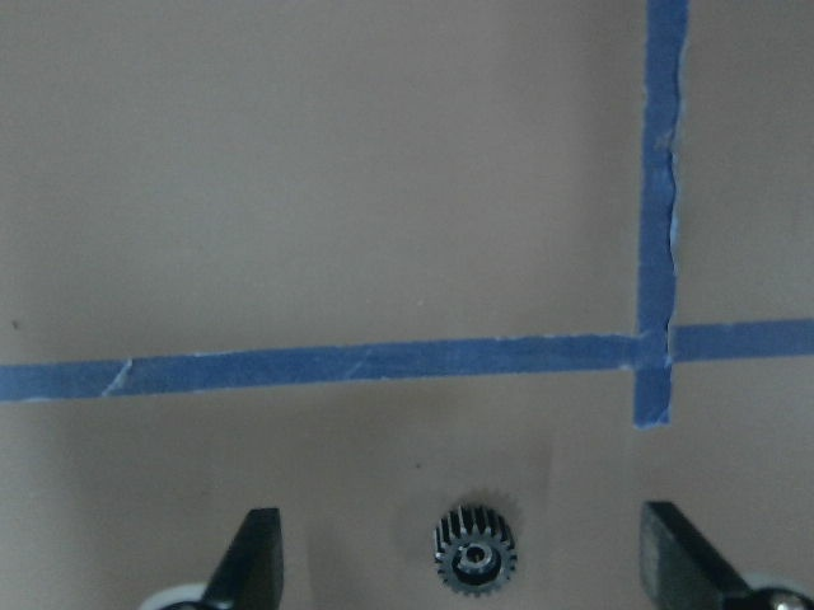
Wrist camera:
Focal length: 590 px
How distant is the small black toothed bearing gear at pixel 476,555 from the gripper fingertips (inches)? roughly 0.5 in
